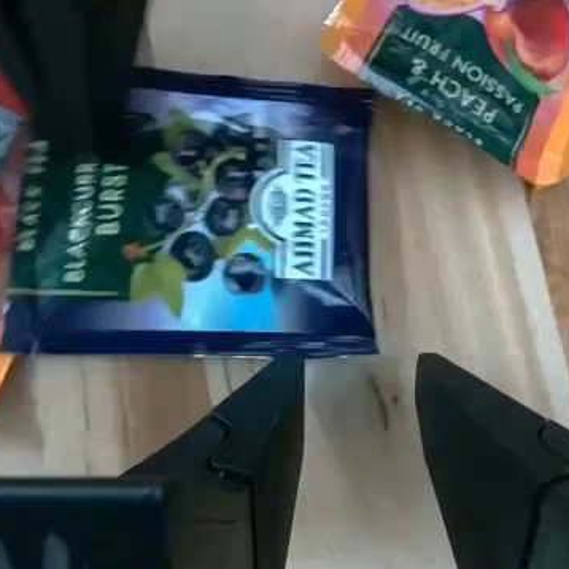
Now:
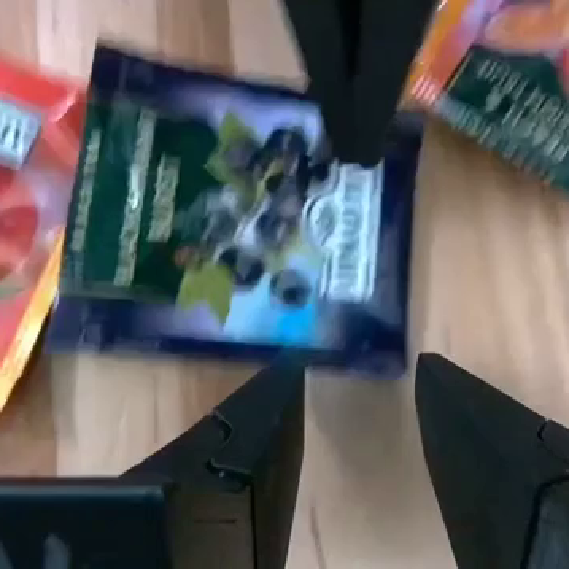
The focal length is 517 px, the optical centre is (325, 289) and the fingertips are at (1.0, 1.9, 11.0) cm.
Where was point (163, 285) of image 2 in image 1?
[114, 280]
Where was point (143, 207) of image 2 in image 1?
[93, 204]
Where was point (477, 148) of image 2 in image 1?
[405, 114]
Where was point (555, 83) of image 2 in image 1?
[479, 46]
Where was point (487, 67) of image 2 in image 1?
[411, 30]
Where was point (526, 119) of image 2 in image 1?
[452, 83]
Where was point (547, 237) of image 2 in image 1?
[481, 202]
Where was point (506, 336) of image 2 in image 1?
[446, 305]
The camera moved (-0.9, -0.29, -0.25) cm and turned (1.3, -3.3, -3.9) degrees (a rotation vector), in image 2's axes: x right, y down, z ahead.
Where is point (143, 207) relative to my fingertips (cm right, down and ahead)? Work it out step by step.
In image 1: (93, 204)
Lens distortion: small
Without the rotation = (93, 204) rotated by (-1.3, 3.3, 3.9) degrees = (134, 204)
Shift in x = 134 - 143 = -9 px, too small to triangulate
Depth ≈ 10.8 cm
Right of the camera = (x - centre x) * depth / focal length = (143 - 325) * 10.8 / 517 = -3.8 cm
Down from the camera = (y - centre y) * depth / focal length = (207 - 289) * 10.8 / 517 = -1.7 cm
From the fingertips = (right, down, depth) - fingertips = (-3.8, -1.7, 10.8) - (1.0, 1.9, 11.0) = (-4.8, -3.6, -0.2) cm
Is that point where the fingertips would close? no
